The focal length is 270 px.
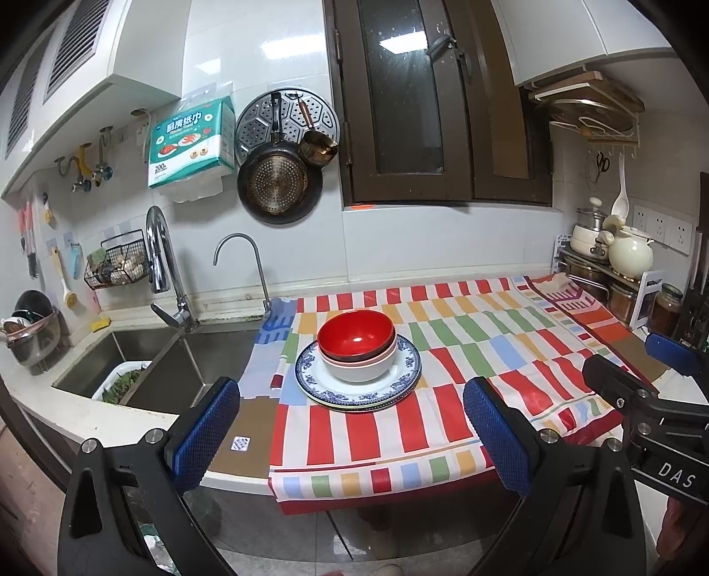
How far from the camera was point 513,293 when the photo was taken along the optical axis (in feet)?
2.291

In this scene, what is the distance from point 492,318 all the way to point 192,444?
641 millimetres

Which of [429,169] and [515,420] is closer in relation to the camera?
[515,420]

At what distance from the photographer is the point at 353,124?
2.094 feet

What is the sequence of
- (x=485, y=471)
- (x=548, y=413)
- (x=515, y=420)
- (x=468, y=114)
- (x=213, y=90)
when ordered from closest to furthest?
(x=515, y=420) → (x=485, y=471) → (x=548, y=413) → (x=213, y=90) → (x=468, y=114)

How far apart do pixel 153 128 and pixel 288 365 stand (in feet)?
2.334

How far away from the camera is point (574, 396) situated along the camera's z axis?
0.316 metres

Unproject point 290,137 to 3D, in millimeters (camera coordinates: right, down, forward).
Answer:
(-152, -414, 589)

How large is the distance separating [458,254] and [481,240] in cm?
8.3

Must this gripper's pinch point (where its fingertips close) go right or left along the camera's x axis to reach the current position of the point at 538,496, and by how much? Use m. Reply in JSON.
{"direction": "right", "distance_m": 0.046}

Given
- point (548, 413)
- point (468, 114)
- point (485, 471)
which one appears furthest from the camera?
point (468, 114)

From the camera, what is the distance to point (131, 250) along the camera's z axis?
2.151 ft

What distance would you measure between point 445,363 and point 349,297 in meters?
0.345

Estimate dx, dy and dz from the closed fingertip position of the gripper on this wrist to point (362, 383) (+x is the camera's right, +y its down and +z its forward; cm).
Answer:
(1.8, 9.5, 28.3)

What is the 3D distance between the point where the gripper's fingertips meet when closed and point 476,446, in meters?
0.279

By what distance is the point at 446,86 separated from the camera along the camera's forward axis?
51.7 centimetres

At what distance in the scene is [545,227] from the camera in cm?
70.9

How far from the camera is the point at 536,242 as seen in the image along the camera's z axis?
73.0 cm

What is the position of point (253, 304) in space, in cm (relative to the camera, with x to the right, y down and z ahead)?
(-28.5, 1.0, 76.2)

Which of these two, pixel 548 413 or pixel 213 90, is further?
pixel 213 90

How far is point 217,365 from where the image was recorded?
2.374 ft

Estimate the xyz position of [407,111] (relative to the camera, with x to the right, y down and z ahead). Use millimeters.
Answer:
(155, -517, 601)

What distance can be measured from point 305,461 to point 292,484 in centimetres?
3.8

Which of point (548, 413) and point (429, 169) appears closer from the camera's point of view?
point (548, 413)

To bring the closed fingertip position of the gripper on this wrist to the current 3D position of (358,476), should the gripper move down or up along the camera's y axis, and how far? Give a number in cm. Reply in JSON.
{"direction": "down", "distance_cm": 17.7}

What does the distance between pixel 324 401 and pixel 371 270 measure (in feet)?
1.498

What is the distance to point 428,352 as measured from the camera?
50.1 cm
